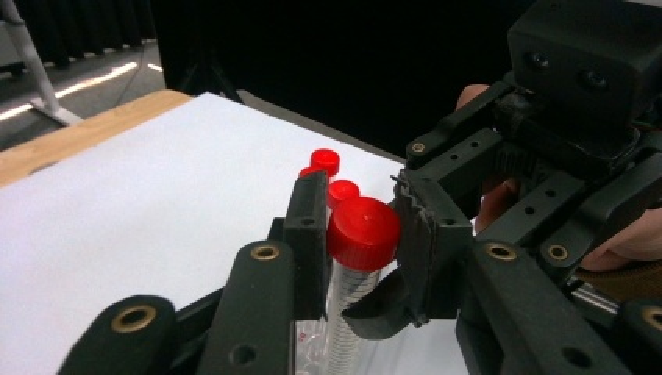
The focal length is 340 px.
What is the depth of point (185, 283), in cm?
29.2
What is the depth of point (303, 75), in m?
1.123
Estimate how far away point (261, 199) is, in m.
0.383
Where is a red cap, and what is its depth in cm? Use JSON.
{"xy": [364, 222], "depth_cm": 9.4}
